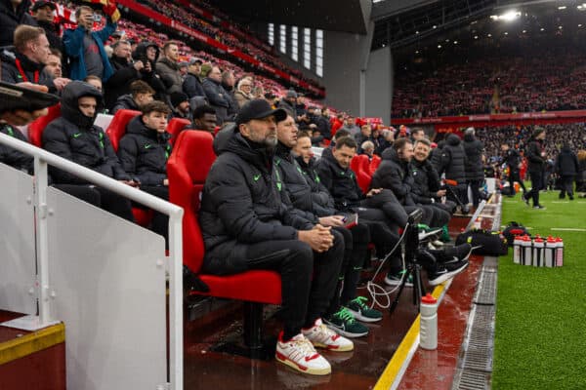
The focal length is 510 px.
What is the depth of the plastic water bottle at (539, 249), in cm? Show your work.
Endpoints: (538, 236), (538, 266)
Actual size ≈ 32.8 cm
Apparent size = 266 - 236 = 30 px
Distance = focal length · actual size / apparent size = 510 · 32.8 / 30 = 557.6 cm
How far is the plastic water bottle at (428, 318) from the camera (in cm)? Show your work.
Endpoints: (429, 293), (428, 350)
Actual size ≈ 33.3 cm
Apparent size = √((429 - 428)² + (350 - 293)²) = 57 px
Distance = focal length · actual size / apparent size = 510 · 33.3 / 57 = 297.9 cm
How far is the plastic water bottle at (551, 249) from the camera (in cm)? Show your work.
Endpoints: (550, 236), (550, 267)
Actual size ≈ 33.0 cm
Apparent size = 267 - 236 = 31 px
Distance = focal length · actual size / apparent size = 510 · 33.0 / 31 = 542.9 cm
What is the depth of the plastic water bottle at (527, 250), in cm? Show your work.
Endpoints: (526, 235), (526, 265)
Actual size ≈ 32.9 cm
Apparent size = 265 - 235 = 30 px
Distance = focal length · actual size / apparent size = 510 · 32.9 / 30 = 559.3 cm
